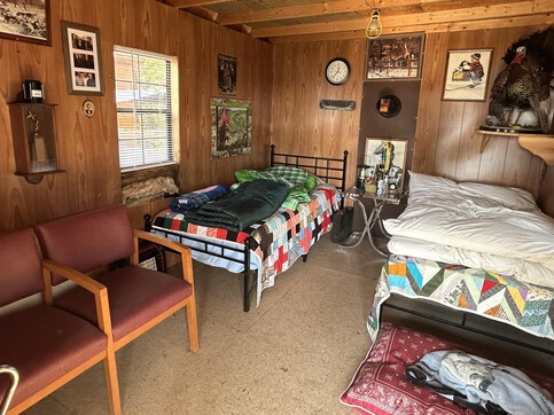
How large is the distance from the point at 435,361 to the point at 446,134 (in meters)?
2.63

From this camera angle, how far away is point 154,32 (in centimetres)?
278

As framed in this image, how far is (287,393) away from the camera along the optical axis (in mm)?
1956

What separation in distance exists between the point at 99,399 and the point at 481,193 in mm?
3283

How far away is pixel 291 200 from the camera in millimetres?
3216

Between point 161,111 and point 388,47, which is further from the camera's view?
point 388,47

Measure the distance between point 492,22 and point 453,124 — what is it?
1.02 m

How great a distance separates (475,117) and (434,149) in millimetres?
512

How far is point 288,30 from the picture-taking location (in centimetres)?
378

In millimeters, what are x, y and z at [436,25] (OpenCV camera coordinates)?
(1654, -1897, 3545)

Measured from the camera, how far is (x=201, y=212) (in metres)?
2.77

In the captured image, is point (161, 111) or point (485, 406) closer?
point (485, 406)

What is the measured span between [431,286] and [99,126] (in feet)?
8.21

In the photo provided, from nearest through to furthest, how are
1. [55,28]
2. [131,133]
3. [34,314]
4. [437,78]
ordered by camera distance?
[34,314]
[55,28]
[131,133]
[437,78]

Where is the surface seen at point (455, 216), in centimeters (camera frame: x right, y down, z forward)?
(126, 5, 251)

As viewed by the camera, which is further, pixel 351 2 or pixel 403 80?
pixel 403 80

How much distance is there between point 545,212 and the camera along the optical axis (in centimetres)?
314

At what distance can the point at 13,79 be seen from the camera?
1919 millimetres

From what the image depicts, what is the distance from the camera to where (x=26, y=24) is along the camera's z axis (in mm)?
1924

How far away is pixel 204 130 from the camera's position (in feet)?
11.6

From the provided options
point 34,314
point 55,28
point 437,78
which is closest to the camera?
point 34,314

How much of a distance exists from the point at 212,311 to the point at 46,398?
1.12 m

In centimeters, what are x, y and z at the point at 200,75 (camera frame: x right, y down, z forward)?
(-77, -133, 336)
